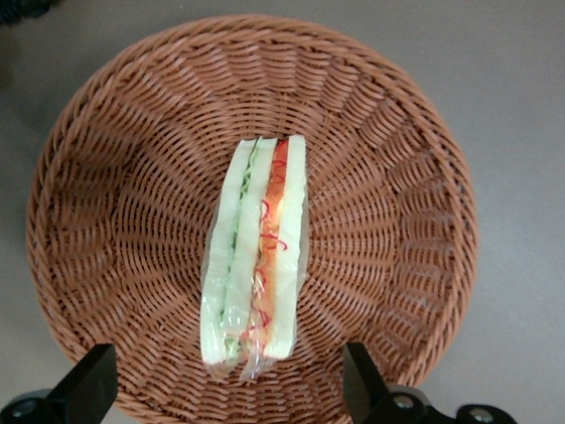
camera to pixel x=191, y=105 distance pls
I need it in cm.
27.8

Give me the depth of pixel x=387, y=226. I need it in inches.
11.5

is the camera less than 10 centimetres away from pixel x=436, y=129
no

